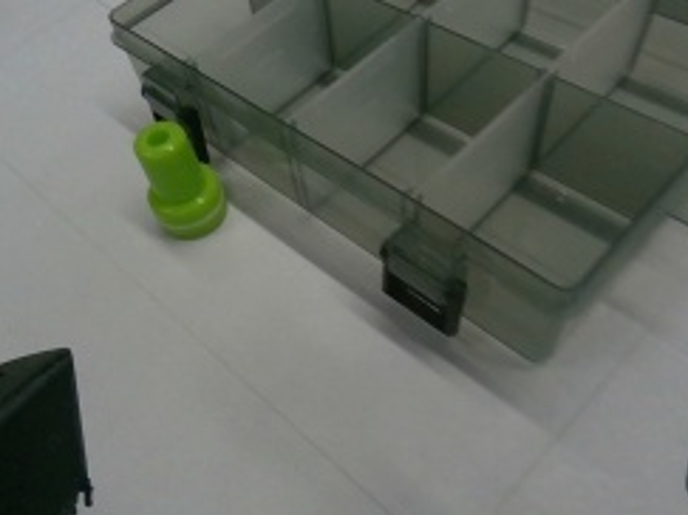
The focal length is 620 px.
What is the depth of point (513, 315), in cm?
16.4
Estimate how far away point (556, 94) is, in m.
0.18
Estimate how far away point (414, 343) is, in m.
0.19
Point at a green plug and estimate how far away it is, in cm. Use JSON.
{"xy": [188, 205], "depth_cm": 21.3}
